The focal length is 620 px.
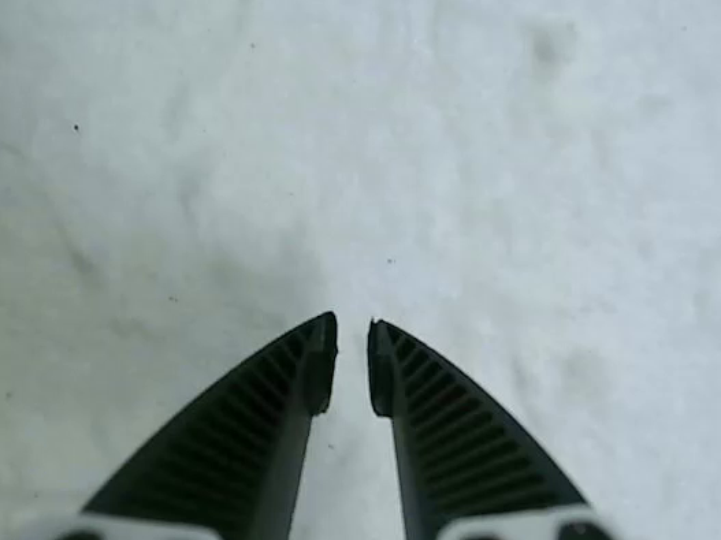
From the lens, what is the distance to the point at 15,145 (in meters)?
0.155

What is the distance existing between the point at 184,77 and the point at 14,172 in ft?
0.155

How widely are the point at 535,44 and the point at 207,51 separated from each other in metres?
0.083

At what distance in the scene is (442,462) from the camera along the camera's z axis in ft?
0.315

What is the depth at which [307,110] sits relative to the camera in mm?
156

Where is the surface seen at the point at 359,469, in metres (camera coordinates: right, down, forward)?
(0.000, 0.051, 0.159)

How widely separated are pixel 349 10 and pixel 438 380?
97 mm

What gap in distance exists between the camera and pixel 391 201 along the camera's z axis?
0.157m

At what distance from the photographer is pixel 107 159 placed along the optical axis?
155 mm

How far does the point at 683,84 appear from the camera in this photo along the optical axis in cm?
15.9

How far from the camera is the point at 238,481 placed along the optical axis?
9.3 centimetres

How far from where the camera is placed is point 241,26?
15.5 centimetres

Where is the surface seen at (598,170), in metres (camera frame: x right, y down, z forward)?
(0.062, -0.026, 0.158)

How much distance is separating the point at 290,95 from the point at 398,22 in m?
0.033

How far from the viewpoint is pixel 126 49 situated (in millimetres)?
155

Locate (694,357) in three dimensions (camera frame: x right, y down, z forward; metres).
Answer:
(0.088, 0.023, 0.160)

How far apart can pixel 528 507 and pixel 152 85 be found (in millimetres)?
129
